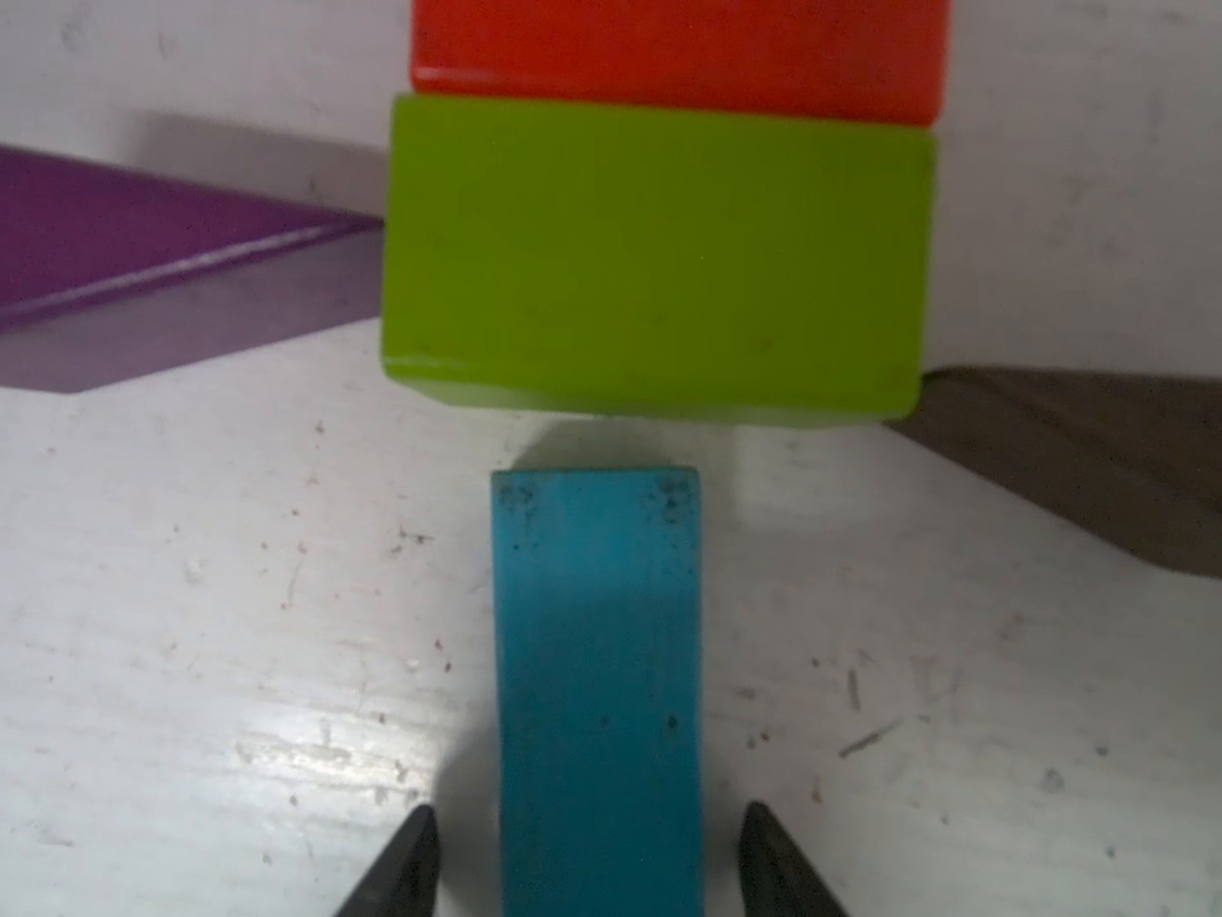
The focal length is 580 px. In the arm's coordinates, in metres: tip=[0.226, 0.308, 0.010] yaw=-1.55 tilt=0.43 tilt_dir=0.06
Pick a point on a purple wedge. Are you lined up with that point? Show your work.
Purple wedge: at (67, 257)
Spot straight below the gripper: (594, 835)
Offset right in the picture ~ -0.059 m
Offset up in the picture ~ 0.078 m
Picture right, in the arm's axes = (cos(yaw), sin(yaw)) = (cos(-1.55), sin(-1.55)) = (0.021, -1.000)
Picture up, in the arm's axes = (-sin(yaw), cos(yaw)) = (1.000, 0.021)
Move = offset right * picture right + offset up * picture up = -0.059 * (0.021, -1.000) + 0.078 * (1.000, 0.021) = (0.077, 0.061) m
Goal = tip + move = (0.226, 0.308) + (0.077, 0.061) = (0.303, 0.369) m
Distance to move = sqrt(0.077**2 + 0.061**2) = 0.098 m
Lined up (within 0.02 m)? 0.098 >= 0.02, so no
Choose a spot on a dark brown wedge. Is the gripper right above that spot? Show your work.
Dark brown wedge: at (1194, 480)
Spot straight below the gripper: (594, 835)
Offset right in the picture ~ 0.070 m
Offset up in the picture ~ 0.055 m
Picture right, in the arm's axes = (cos(yaw), sin(yaw)) = (cos(-1.55), sin(-1.55)) = (0.021, -1.000)
Picture up, in the arm's axes = (-sin(yaw), cos(yaw)) = (1.000, 0.021)
Move = offset right * picture right + offset up * picture up = 0.070 * (0.021, -1.000) + 0.055 * (1.000, 0.021) = (0.056, -0.069) m
Goal = tip + move = (0.226, 0.308) + (0.056, -0.069) = (0.282, 0.239) m
Distance to move = sqrt(0.056**2 + (-0.069)**2) = 0.089 m
Lined up (within 0.02 m)? 0.089 >= 0.02, so no
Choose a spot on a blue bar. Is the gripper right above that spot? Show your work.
Blue bar: at (601, 708)
Spot straight below the gripper: (594, 835)
Offset right in the picture ~ 0.002 m
Offset up in the picture ~ 0.025 m
Picture right, in the arm's axes = (cos(yaw), sin(yaw)) = (cos(-1.55), sin(-1.55)) = (0.021, -1.000)
Picture up, in the arm's axes = (-sin(yaw), cos(yaw)) = (1.000, 0.021)
Move = offset right * picture right + offset up * picture up = 0.002 * (0.021, -1.000) + 0.025 * (1.000, 0.021) = (0.025, -0.001) m
Goal = tip + move = (0.226, 0.308) + (0.025, -0.001) = (0.251, 0.307) m
Distance to move = sqrt(0.025**2 + (-0.001)**2) = 0.025 m
Lined up (within 0.02 m)? 0.025 >= 0.02, so no
